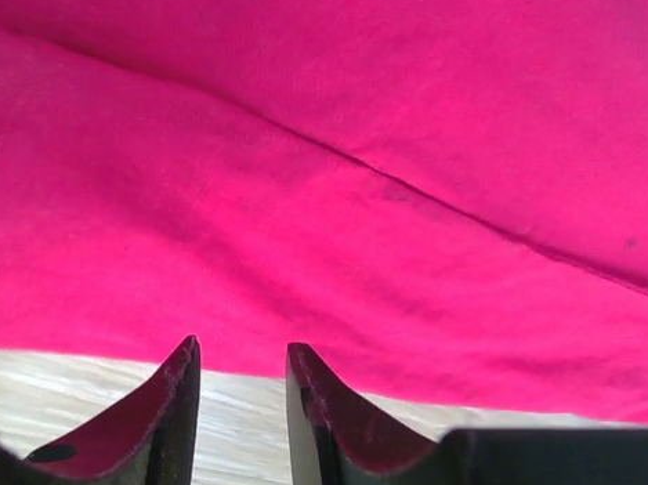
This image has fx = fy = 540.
[request] With respect to the gripper, is the cloth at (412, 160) located on the left or on the right? Return JSON.
[reply] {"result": "right"}
[request] How far forward until the jaws are level with the cloth in centimetres? A rough figure will do. Return JSON.
[reply] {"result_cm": 6}
